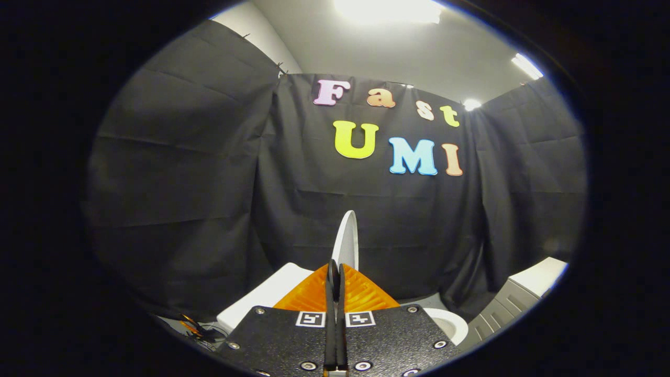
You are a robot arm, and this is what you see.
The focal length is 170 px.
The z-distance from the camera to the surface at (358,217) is 106.0 cm.
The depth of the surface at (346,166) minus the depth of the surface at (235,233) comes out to 35.5 cm.
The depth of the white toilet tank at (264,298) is 26.7 cm.
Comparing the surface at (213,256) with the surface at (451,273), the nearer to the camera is the surface at (213,256).
